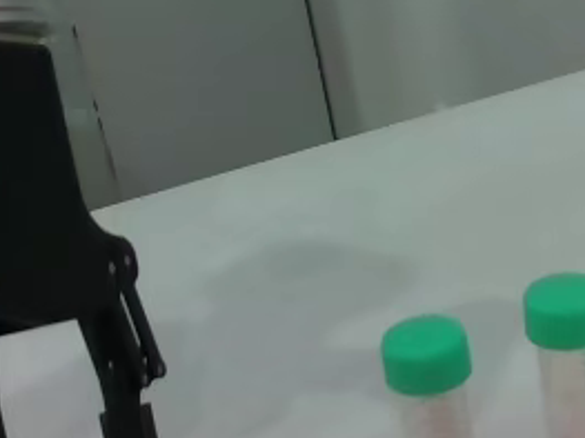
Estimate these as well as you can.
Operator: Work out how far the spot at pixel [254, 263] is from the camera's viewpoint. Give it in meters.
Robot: 0.674 meters
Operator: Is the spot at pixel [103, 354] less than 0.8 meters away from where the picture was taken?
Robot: yes
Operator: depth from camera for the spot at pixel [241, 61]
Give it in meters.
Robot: 1.995 meters
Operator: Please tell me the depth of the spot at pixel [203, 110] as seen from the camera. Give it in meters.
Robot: 2.013 meters
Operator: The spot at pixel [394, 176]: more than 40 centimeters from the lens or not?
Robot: yes
